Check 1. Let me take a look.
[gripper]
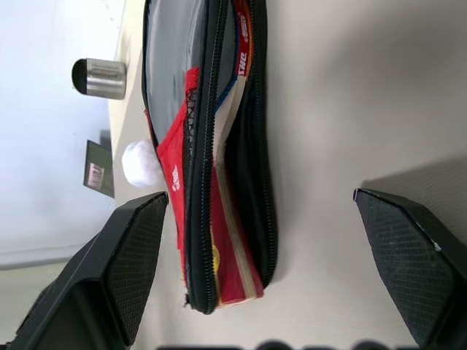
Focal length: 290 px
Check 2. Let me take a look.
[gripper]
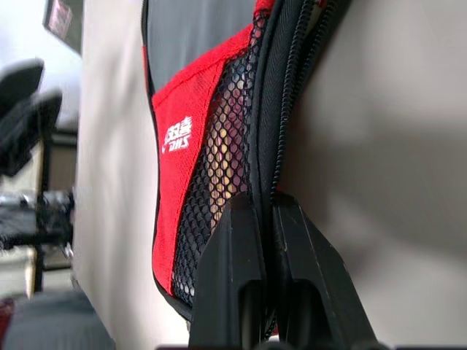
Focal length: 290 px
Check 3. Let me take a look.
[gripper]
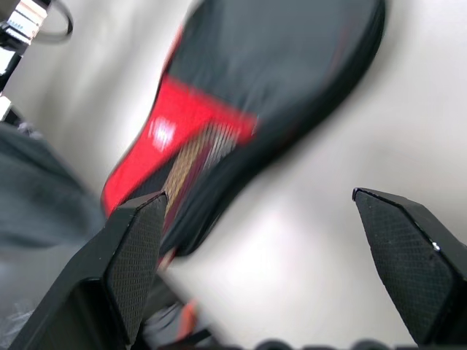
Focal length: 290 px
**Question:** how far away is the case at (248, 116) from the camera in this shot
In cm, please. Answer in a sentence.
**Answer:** That's 20.2 cm.

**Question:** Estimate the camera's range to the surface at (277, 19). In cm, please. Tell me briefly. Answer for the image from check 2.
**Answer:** 8.5 cm from the camera.

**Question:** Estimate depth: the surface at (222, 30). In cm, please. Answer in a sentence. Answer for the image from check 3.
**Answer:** It's about 24.4 cm away.

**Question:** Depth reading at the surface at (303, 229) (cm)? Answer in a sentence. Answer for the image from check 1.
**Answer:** That's 12.5 cm.

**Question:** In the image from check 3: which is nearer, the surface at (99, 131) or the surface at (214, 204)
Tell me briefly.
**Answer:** Looks like the surface at (214, 204).

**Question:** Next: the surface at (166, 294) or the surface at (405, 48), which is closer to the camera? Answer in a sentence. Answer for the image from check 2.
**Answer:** The surface at (405, 48) is closer to the camera.

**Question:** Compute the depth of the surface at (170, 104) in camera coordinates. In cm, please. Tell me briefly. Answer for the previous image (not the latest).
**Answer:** Maybe 16.3 cm.

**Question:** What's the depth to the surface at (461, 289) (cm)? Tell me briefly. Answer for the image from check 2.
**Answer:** Roughly 7.9 cm from the viewpoint.

